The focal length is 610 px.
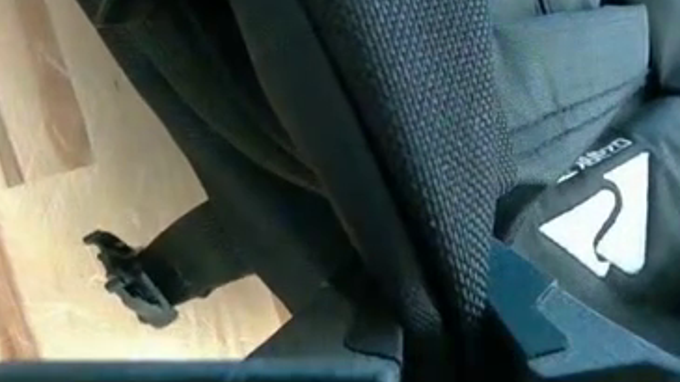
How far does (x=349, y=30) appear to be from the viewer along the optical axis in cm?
6.7

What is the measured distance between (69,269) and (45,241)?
1.2 cm

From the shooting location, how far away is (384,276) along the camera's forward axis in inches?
2.96

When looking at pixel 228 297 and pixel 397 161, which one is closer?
pixel 397 161

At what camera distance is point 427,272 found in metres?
0.076

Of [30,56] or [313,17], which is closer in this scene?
[313,17]

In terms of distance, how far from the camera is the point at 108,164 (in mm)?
211

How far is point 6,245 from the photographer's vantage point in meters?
0.195

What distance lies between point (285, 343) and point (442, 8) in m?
0.042

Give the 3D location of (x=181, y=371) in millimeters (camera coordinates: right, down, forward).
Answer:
(-9, 10, 36)

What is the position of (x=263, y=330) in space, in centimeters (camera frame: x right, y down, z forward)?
(-2.8, 5.2, 23.4)

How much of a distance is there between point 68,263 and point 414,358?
16.1 centimetres

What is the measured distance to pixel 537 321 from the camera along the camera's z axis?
0.066m

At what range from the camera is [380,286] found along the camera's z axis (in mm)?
75

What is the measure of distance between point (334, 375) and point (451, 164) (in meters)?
0.042

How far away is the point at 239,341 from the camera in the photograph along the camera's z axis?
229 mm

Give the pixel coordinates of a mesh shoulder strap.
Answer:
(421, 79)
